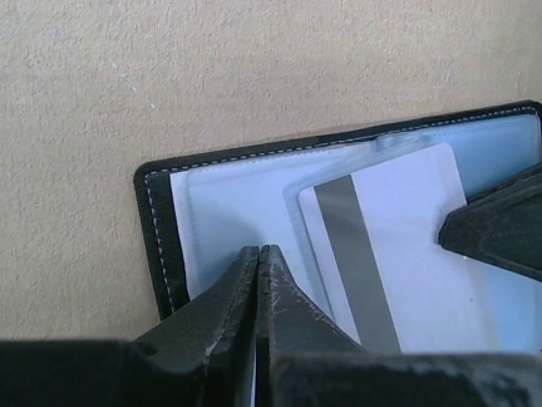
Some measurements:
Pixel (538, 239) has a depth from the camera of 15.5 cm.
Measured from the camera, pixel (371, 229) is 16.8 cm away.
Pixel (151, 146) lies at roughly 14.2 cm from the camera.
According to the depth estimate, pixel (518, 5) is 18.1 cm from the camera.
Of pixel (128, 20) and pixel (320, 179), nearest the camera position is pixel (128, 20).
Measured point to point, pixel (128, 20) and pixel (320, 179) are 7.5 cm apart.
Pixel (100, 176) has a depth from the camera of 13.8 cm.
